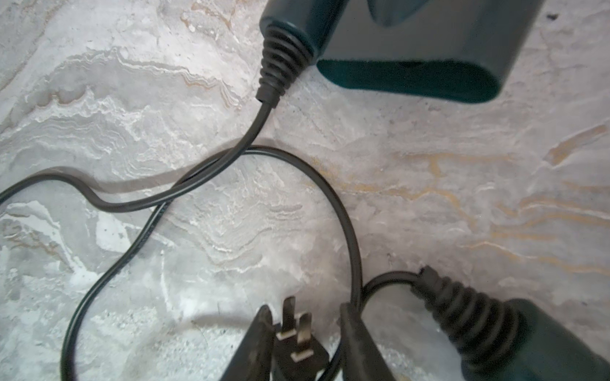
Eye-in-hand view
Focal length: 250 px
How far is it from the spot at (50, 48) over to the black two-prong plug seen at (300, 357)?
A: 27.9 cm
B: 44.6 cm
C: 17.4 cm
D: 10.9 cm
A
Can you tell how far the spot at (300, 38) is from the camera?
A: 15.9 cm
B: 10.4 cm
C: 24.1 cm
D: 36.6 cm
B
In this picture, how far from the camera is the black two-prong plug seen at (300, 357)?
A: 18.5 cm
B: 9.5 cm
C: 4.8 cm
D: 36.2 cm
B
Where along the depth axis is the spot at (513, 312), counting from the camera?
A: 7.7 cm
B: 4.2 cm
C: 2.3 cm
A
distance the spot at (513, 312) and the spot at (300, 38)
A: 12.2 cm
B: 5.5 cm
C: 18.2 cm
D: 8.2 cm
A
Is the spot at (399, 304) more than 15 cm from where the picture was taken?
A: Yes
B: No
B
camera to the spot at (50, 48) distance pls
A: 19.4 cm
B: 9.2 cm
A
